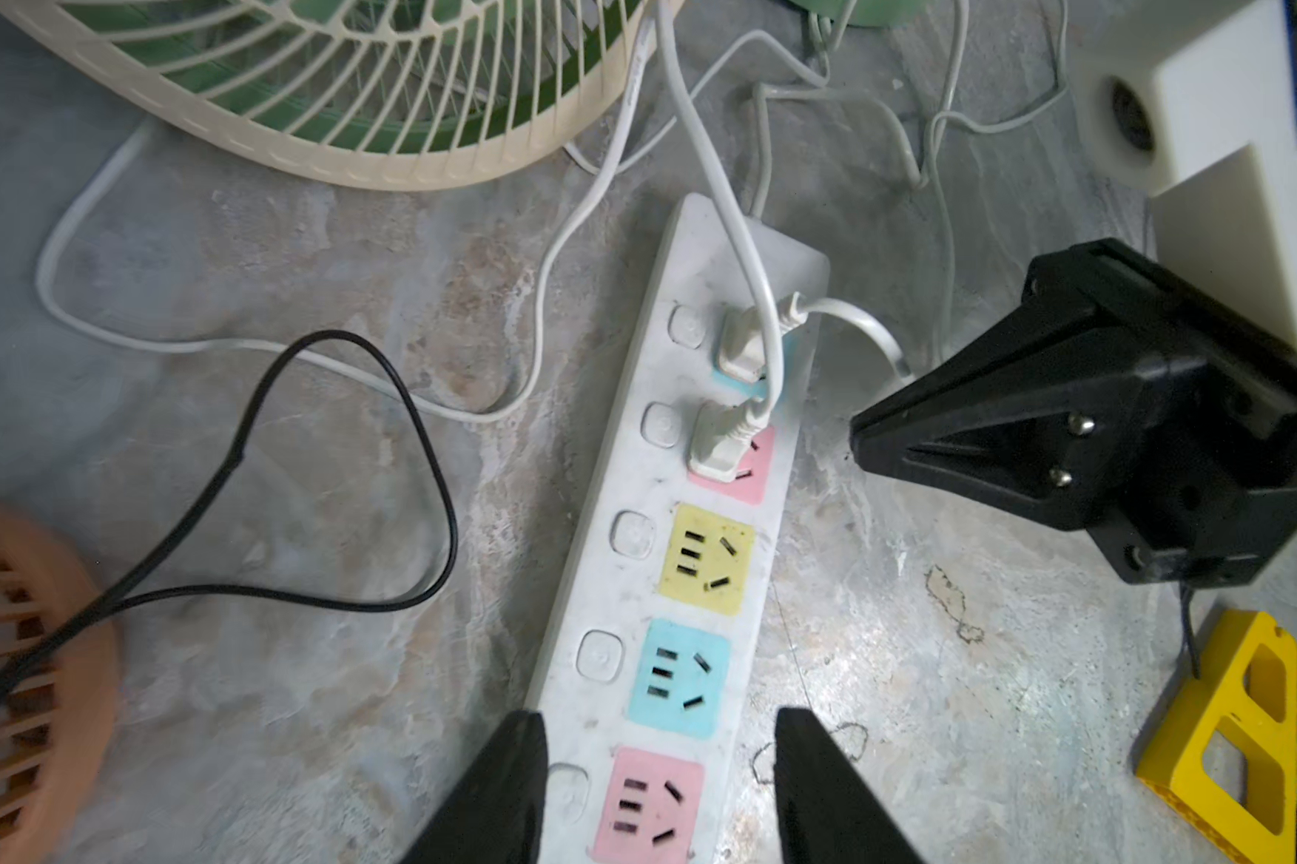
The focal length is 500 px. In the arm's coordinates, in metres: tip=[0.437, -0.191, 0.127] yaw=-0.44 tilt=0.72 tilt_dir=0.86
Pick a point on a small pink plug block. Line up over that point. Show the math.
Small pink plug block: pixel (655, 784)
Going straight down, the gripper lands at: (605, 655)
Error right in the picture ≈ 0.019 m
Error up in the picture ≈ -0.041 m
Picture right, in the arm's axes = (cos(yaw), sin(yaw)) = (cos(-0.44), sin(-0.44)) = (0.905, -0.426)
Picture up, in the arm's axes = (-sin(yaw), cos(yaw)) = (0.426, 0.905)
Move = error right * picture right + error up * picture up = 0.019 * (0.905, -0.426) + (-0.041) * (0.426, 0.905) = (0.000, -0.045) m
New position = tip + move = (0.437, -0.191) + (0.000, -0.045) = (0.437, -0.236) m
Length of the move = sqrt(0.000^2 + (-0.045)^2) = 0.045 m
Already lined up (within 0.02 m)? 0.045 >= 0.02, so no
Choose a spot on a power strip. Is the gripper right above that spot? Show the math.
Power strip: pixel (655, 621)
Going straight down, the gripper lands at: (605, 655)
Error right in the picture ≈ 0.018 m
Error up in the picture ≈ 0.011 m
Picture right, in the arm's axes = (cos(yaw), sin(yaw)) = (cos(-0.44), sin(-0.44)) = (0.905, -0.426)
Picture up, in the arm's axes = (-sin(yaw), cos(yaw)) = (0.426, 0.905)
Move = error right * picture right + error up * picture up = 0.018 * (0.905, -0.426) + 0.011 * (0.426, 0.905) = (0.021, 0.002) m
New position = tip + move = (0.437, -0.191) + (0.021, 0.002) = (0.458, -0.189) m
Length of the move = sqrt(0.021^2 + 0.002^2) = 0.021 m
Lined up (within 0.02 m)? 0.021 >= 0.02, so no
